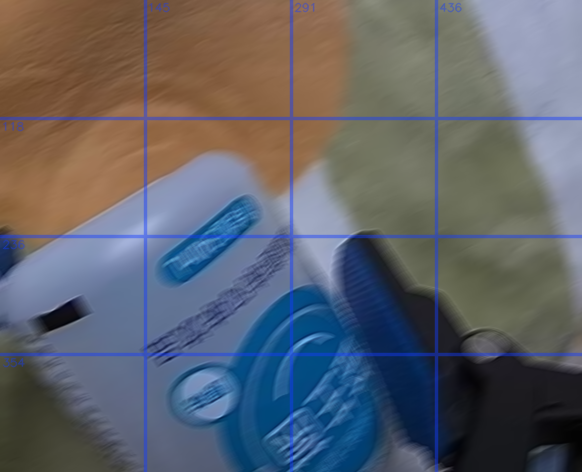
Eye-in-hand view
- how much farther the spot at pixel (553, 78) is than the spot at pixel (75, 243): 0.104 m.
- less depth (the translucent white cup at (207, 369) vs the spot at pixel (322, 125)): The translucent white cup at (207, 369).
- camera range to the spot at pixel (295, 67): 0.143 m.
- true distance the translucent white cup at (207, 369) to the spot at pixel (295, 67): 0.094 m.
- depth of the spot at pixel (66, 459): 0.126 m.
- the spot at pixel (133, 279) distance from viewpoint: 0.075 m.
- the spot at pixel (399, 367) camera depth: 0.091 m.
